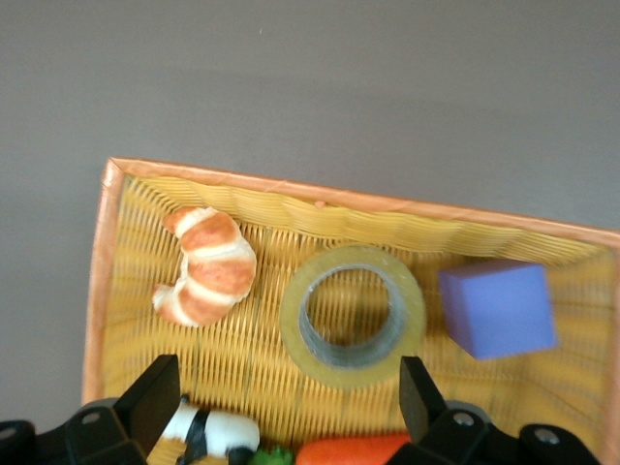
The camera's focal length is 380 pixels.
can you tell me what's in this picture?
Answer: a gripper is over a woven basket holding a toy croissant, a roll of tape, a purple-blue block, a black and white toy and an orange carrot-like toy, all on a grey surface.
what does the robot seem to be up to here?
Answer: it looks like it's reaching into a basket to pick up or place an item.
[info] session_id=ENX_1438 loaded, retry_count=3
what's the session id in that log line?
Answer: ENX_1438
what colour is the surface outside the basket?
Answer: plain grey
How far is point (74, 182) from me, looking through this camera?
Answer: About 13.5 in.
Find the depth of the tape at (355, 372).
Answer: I'd say 11.3 in.
